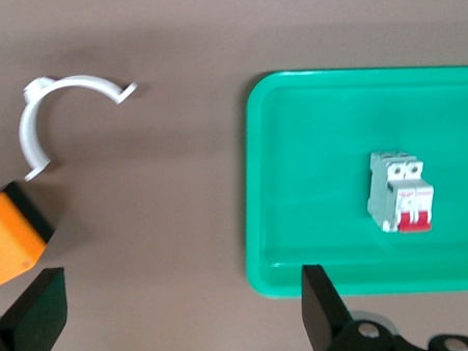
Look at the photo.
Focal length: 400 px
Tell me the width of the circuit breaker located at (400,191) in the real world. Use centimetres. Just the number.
6.7

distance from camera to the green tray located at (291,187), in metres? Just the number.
0.452

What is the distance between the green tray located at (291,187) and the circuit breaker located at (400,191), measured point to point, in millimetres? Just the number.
114

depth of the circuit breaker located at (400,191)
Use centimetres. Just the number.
38.6

